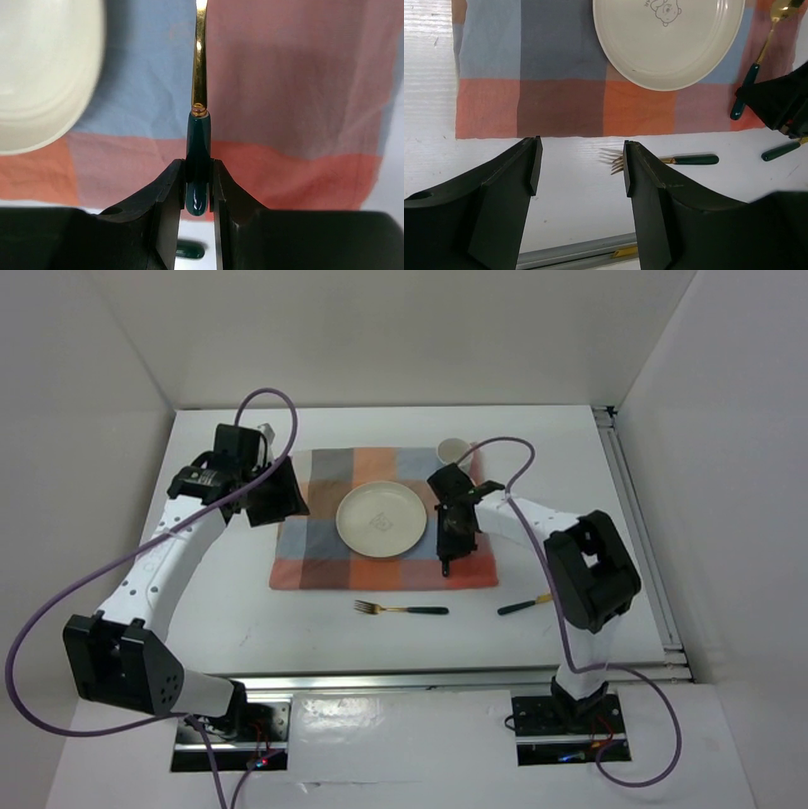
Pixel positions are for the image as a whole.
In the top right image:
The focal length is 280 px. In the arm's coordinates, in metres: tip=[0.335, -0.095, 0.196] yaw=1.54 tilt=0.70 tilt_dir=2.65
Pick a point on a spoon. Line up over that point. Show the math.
Spoon: at (773, 29)
Going straight down, the gripper lands at: (530, 88)
Offset right in the image ≈ 0.343 m
Offset up in the image ≈ 0.068 m
Image right, in the arm's axes = (cos(yaw), sin(yaw)) = (cos(1.54), sin(1.54)) = (0.031, 1.000)
Image up, in the arm's axes = (-sin(yaw), cos(yaw)) = (-1.000, 0.031)
Move = offset right · image right + offset up · image up = 0.343 · (0.031, 1.000) + 0.068 · (-1.000, 0.031) = (-0.057, 0.345) m
Goal = tip + move = (0.335, -0.095) + (-0.057, 0.345) = (0.278, 0.250) m
Distance to move = √((-0.057)² + 0.345²) = 0.350 m
Lined up before moving (within 0.02 m)? 0.350 ≥ 0.02, so no
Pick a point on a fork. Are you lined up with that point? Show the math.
Fork: at (695, 159)
Going straight down, the gripper lands at: (530, 88)
Offset right in the image ≈ 0.240 m
Offset up in the image ≈ -0.122 m
Image right, in the arm's axes = (cos(yaw), sin(yaw)) = (cos(1.54), sin(1.54)) = (0.031, 1.000)
Image up, in the arm's axes = (-sin(yaw), cos(yaw)) = (-1.000, 0.031)
Move = offset right · image right + offset up · image up = 0.240 · (0.031, 1.000) + (-0.122) · (-1.000, 0.031) = (0.129, 0.236) m
Goal = tip + move = (0.335, -0.095) + (0.129, 0.236) = (0.464, 0.141) m
Distance to move = √(0.129² + 0.236²) = 0.269 m
Lined up (within 0.02 m)? 0.269 ≥ 0.02, so no
